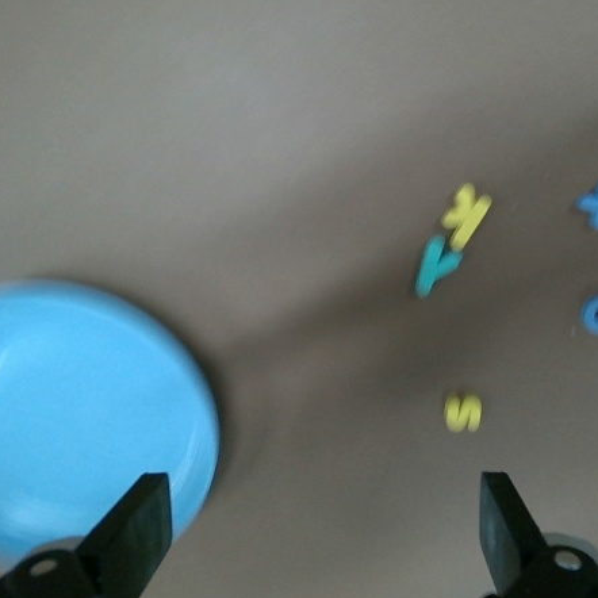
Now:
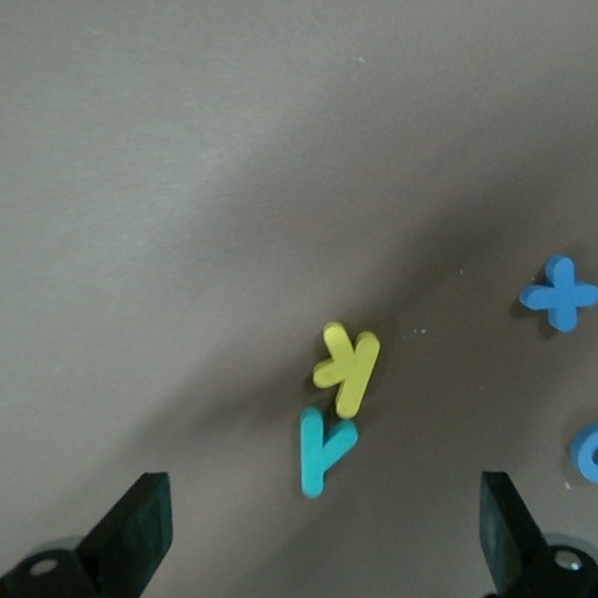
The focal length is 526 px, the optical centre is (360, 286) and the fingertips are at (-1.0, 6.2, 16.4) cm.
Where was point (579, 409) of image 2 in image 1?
[595, 281]
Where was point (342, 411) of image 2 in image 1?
[455, 245]
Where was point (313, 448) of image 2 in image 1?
[432, 262]
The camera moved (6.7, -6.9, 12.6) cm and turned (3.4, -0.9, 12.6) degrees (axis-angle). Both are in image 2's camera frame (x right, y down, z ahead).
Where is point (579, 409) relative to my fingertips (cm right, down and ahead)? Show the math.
In image 1: (595, 281)
Lens distortion: small
With the camera's turn undone = (595, 281) rotated by (-3.4, 0.9, -12.6) degrees = (601, 260)
Shift in y = 260 - 409 = -149 px
Pixels from centre = 260 - 286 = -26 px
Depth = (focal length * move down - pixels from centre * move ahead) / shift = (526 * (-6.9) - (-26) * 12.6) / (-149) = (-3629.4 - (-327.6)) / (-149) = -3301.8 / (-149) = 22.2 cm
Right of the camera = (x - centre x) * depth / focal length = (579 - 360) * 22.2 / 526 = 9.2 cm
Down from the camera = (y - centre y) * depth / focal length = (409 - 286) * 22.2 / 526 = 5.2 cm
Offset = (right, down, depth) - fingertips = (9.2, 5.2, 22.2) - (-1.0, 6.2, 16.4) = (10.2, -1.0, 5.8) cm
Between the fingers? no
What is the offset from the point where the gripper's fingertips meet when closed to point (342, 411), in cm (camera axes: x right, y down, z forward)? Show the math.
In image 1: (455, 245)
Lens distortion: small
With the camera's turn undone = (455, 245) rotated by (-3.4, 0.9, -12.6) degrees = (455, 255)
Shift in y = 255 - 411 = -156 px
Pixels from centre = 255 - 286 = -31 px
Depth = (focal length * move down - pixels from centre * move ahead) / shift = (526 * (-6.9) - (-31) * 12.6) / (-156) = (-3629.4 - (-390.6)) / (-156) = -3238.8 / (-156) = 20.8 cm
Right of the camera = (x - centre x) * depth / focal length = (342 - 360) * 20.8 / 526 = -0.7 cm
Down from the camera = (y - centre y) * depth / focal length = (411 - 286) * 20.8 / 526 = 4.9 cm
Offset = (right, down, depth) - fingertips = (-0.7, 4.9, 20.8) - (-1.0, 6.2, 16.4) = (0.3, -1.3, 4.4) cm
Between the fingers? no
